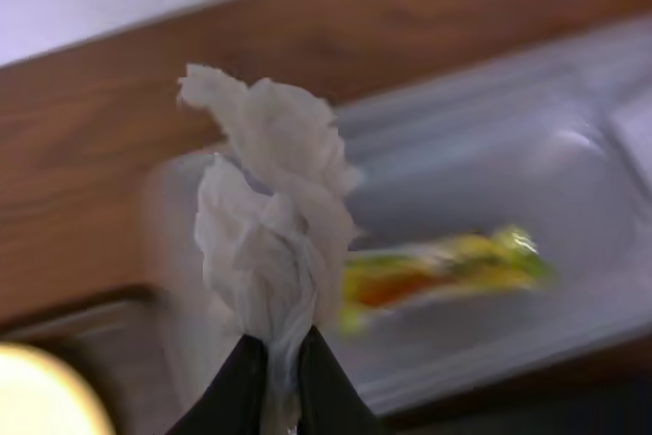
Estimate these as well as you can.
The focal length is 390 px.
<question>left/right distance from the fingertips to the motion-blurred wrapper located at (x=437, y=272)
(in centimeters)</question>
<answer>Right by 10 centimeters.</answer>
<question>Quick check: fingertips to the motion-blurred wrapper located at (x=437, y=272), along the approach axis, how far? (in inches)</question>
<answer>Approx. 6 inches.</answer>
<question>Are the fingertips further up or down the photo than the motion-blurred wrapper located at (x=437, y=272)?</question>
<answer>Down.</answer>
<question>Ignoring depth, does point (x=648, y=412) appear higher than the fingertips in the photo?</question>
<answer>No.</answer>
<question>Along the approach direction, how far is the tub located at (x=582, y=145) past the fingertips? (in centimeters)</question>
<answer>Approx. 22 centimeters.</answer>
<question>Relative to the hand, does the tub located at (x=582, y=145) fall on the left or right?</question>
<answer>Right.</answer>
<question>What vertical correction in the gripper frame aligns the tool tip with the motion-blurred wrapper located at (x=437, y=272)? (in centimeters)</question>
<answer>Down by 7 centimeters.</answer>
